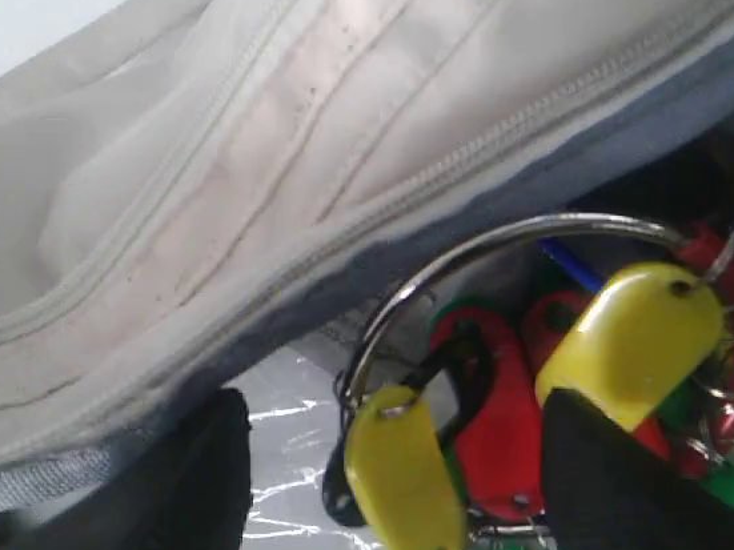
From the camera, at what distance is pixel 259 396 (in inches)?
6.70

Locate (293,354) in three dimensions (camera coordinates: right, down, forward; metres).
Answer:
(-0.019, 0.020, 0.169)

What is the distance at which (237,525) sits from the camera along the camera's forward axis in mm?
113

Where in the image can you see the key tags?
(494, 422)

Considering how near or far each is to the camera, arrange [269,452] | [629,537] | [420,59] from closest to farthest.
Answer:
[629,537] → [420,59] → [269,452]

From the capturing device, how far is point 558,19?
108 millimetres

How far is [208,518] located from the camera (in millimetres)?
98

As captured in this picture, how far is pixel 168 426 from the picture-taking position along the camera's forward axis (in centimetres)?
10.2

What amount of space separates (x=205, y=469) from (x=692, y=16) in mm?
100

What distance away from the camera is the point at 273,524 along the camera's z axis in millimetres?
173

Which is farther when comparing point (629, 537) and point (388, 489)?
point (388, 489)

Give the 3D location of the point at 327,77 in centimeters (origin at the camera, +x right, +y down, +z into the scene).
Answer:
(-0.8, -3.7, 12.4)

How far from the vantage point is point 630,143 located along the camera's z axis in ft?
0.344

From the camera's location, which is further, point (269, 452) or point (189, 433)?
point (269, 452)

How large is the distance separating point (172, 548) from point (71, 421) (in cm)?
3.1

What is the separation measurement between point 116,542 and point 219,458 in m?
0.029

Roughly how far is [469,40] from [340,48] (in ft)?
0.081

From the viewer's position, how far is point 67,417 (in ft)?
0.341
